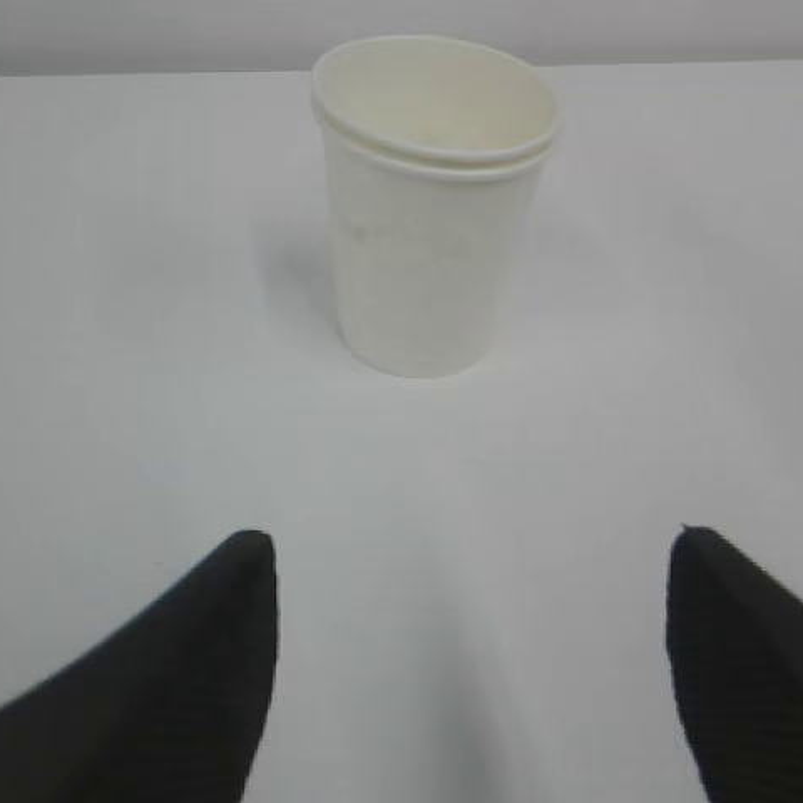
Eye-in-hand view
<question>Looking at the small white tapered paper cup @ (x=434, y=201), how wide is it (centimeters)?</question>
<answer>6.0 cm.</answer>
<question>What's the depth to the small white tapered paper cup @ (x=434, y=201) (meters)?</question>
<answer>0.217 m.</answer>
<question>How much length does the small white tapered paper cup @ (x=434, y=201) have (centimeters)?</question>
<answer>10.4 cm.</answer>
